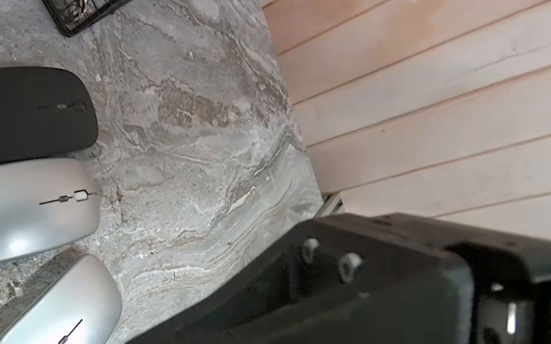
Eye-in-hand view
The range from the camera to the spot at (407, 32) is 65.8 cm.
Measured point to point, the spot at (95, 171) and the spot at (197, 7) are 24.9 cm apart.
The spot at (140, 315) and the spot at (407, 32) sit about 47.9 cm from each other.
